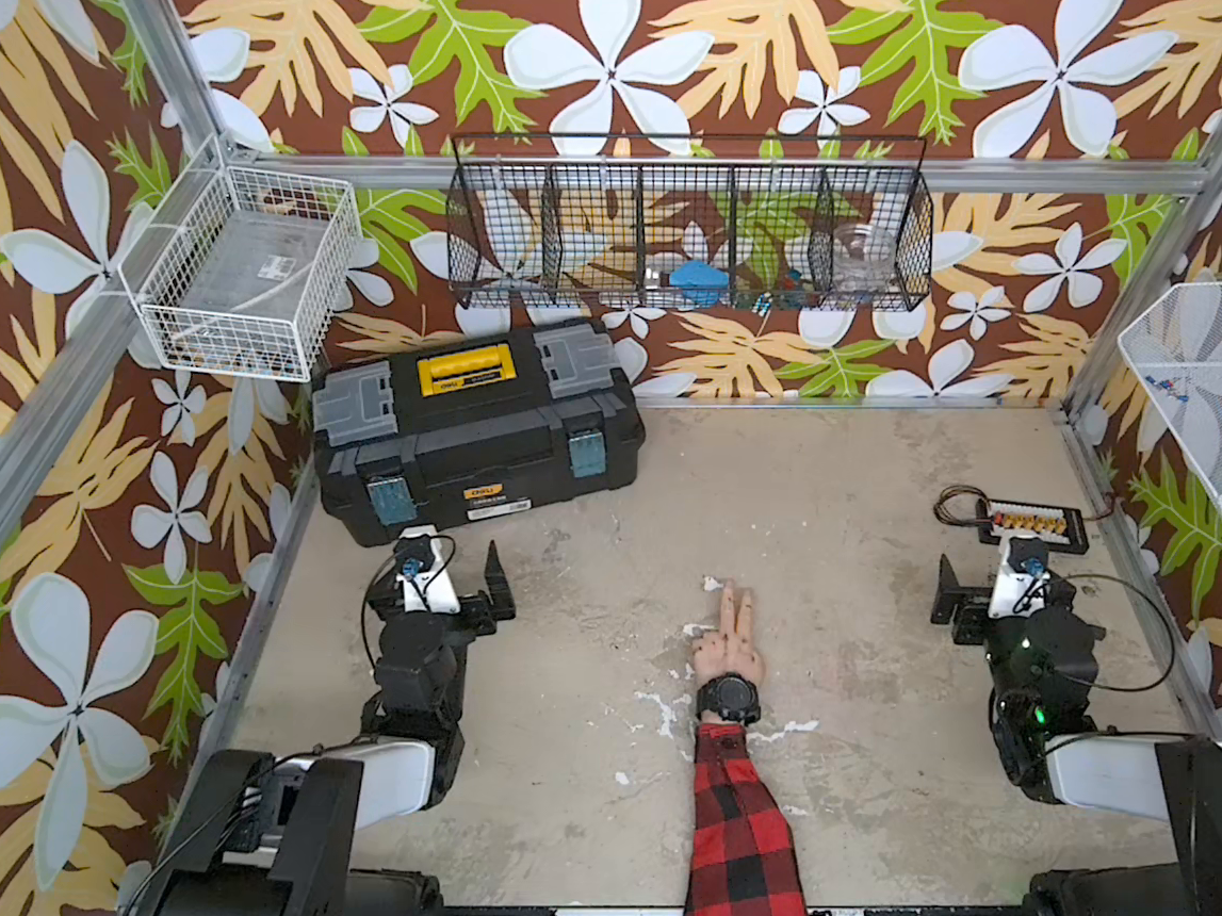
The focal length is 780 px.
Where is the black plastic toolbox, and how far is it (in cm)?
(476, 429), 96.8 cm
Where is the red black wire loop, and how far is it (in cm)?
(982, 517), 108.1 cm
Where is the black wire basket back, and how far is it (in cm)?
(567, 218), 99.8 cm
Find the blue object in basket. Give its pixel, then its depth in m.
(703, 285), 0.951 m
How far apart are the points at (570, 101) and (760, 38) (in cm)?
22.4
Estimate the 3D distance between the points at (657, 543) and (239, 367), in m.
0.546
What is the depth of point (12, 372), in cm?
64.5
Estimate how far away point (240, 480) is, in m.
1.018
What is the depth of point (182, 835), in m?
0.453
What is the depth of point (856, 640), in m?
0.982
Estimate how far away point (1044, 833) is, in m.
0.836
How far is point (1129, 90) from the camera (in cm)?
89.5
